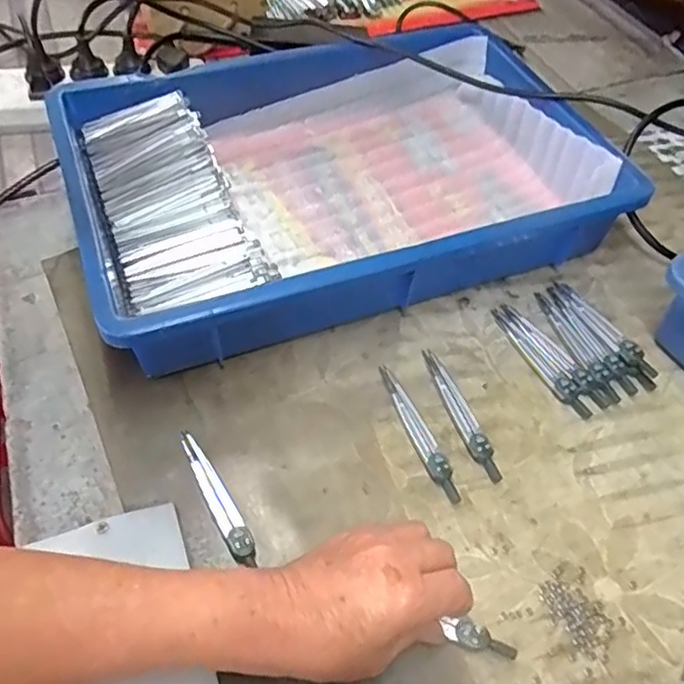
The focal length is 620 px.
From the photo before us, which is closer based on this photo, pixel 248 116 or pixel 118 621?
pixel 118 621

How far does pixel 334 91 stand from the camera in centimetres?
60.2

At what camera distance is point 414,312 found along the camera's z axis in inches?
19.45

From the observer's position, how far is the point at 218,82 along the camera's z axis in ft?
1.844

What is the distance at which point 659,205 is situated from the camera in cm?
58.9

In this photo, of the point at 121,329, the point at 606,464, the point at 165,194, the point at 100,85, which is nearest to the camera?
the point at 121,329

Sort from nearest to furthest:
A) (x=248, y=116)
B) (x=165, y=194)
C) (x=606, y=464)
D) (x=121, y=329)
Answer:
(x=121, y=329), (x=606, y=464), (x=165, y=194), (x=248, y=116)

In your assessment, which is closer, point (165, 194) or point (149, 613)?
point (149, 613)

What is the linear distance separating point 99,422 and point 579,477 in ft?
1.071

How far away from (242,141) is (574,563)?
1.512ft

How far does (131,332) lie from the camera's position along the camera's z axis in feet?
1.228

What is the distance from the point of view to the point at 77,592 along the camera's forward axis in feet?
0.908

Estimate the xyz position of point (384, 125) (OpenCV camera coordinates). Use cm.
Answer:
(4.3, -21.7, 62.1)

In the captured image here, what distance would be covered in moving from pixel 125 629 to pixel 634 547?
303 millimetres

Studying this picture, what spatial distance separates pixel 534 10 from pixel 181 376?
0.665 m

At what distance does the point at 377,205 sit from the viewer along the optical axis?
21.78 inches

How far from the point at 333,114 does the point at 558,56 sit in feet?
1.006

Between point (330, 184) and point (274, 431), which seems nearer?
point (274, 431)

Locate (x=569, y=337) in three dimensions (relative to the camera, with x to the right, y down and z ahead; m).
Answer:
(0.178, -0.004, 0.483)

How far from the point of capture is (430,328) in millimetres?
486

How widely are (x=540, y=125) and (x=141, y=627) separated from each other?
19.91 inches

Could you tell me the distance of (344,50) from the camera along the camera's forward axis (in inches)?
22.90

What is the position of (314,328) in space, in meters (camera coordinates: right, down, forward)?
(-0.021, -0.010, 0.465)
